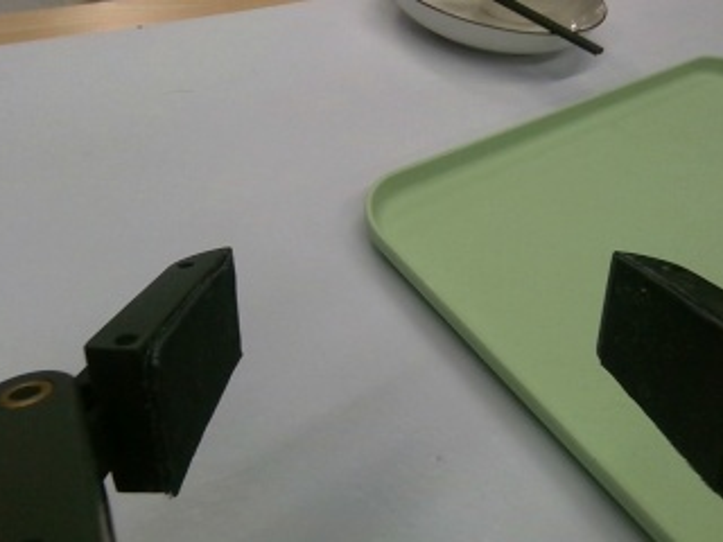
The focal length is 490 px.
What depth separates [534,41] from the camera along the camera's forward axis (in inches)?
13.44

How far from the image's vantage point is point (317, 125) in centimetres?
28.9

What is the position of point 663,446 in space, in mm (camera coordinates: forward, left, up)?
(173, -109, -63)

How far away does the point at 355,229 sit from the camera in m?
0.24

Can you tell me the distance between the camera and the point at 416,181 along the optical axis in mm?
252

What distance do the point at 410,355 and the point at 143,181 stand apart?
153mm

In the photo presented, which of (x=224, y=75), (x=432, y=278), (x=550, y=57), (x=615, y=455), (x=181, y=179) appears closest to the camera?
(x=615, y=455)

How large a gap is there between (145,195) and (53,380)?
0.596ft

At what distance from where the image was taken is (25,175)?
0.23 m

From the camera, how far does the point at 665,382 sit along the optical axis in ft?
0.27

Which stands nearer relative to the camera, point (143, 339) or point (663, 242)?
point (143, 339)

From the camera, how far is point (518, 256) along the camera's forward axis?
9.03 inches

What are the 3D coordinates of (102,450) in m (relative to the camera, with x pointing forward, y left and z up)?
(0.069, 0.036, -0.025)

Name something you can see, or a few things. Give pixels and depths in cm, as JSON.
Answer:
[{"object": "tray", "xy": [624, 193], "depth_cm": 27.3}]

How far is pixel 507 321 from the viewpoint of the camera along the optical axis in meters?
0.20

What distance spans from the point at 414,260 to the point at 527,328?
56 millimetres

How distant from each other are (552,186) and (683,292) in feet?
0.66

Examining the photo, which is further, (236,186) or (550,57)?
(550,57)
